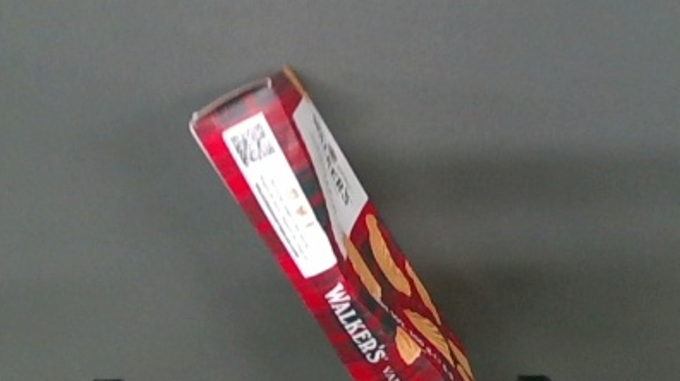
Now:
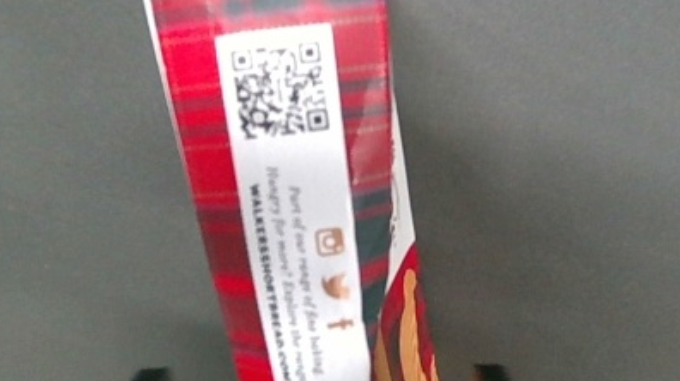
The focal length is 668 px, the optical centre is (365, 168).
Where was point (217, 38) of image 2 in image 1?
[222, 134]
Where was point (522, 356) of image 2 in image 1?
[456, 243]
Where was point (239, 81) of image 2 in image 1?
[236, 146]
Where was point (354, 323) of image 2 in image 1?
[314, 223]
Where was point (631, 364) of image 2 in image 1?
[519, 226]
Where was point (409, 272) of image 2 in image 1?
[369, 216]
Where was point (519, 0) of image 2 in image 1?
[371, 53]
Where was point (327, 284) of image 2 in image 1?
[297, 211]
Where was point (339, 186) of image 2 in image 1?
[287, 171]
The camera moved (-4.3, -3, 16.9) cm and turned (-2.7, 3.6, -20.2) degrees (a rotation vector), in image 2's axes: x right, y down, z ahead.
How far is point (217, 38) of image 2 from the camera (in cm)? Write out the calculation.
Match in image 1: (222, 134)
Lens distortion: small
Corrected for the turn = (222, 134) rotated by (2.7, -3.6, 20.2) degrees = (204, 46)
Parallax in x = 204 - 217 = -13 px
Pixels from centre = 204 - 365 = -161 px
Depth = (focal length * move right - pixels from centre * move ahead) / parallax = (668 * (-4.3) - (-161) * 16.9) / (-13) = (-2872.4 - (-2720.9)) / (-13) = -151.5 / (-13) = 11.7 cm
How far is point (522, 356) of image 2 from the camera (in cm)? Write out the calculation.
Match in image 1: (456, 243)
Lens distortion: small
Corrected for the turn = (456, 243) rotated by (2.7, -3.6, 20.2) degrees = (388, 231)
Parallax in x = 388 - 522 = -134 px
Pixels from centre = 388 - 365 = 23 px
Depth = (focal length * move right - pixels from centre * move ahead) / parallax = (668 * (-4.3) - 23 * 16.9) / (-134) = (-2872.4 - 388.7) / (-134) = -3261.1 / (-134) = 24.3 cm
